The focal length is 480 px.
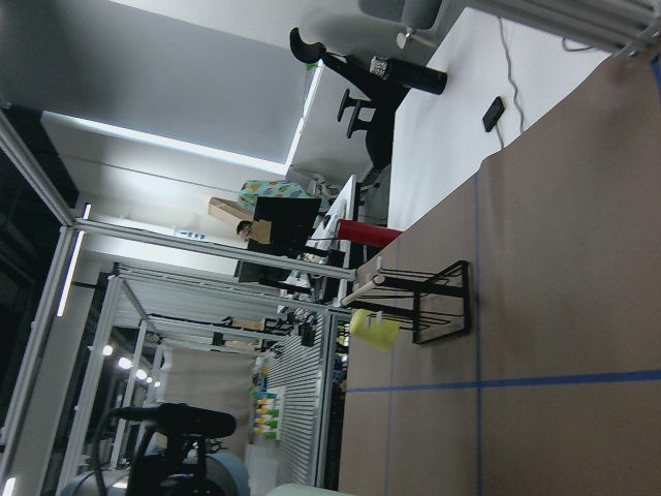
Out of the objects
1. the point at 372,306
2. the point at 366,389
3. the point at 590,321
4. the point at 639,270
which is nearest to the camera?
the point at 639,270

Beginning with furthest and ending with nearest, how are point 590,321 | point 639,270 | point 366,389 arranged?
point 366,389 → point 590,321 → point 639,270

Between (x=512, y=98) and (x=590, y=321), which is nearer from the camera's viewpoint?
(x=590, y=321)

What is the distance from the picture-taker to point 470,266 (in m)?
0.837

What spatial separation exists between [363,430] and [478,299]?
1.878ft

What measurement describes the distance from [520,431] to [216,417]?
1.344ft

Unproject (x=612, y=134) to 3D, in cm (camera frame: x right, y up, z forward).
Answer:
(34.0, 13.4, 57.3)

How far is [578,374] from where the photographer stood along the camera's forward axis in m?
0.554

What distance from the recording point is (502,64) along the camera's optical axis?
108.1 centimetres

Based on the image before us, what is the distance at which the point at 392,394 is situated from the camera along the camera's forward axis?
1.058m

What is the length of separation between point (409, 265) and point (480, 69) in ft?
1.720

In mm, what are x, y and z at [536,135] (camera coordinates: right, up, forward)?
(313, 168, 724)

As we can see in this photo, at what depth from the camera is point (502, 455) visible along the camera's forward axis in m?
0.659

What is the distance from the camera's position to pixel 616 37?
536mm

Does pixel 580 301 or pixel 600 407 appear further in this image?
pixel 580 301

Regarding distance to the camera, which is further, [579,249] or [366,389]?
[366,389]

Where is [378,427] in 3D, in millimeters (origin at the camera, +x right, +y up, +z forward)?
(111, -419, 1102)

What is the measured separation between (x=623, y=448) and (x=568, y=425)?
0.255 feet

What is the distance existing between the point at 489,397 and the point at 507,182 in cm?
34.0

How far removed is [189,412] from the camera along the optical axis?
0.445 m

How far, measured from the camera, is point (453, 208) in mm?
939

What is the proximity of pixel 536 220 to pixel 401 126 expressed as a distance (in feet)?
3.547

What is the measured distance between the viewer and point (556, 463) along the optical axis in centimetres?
56.1
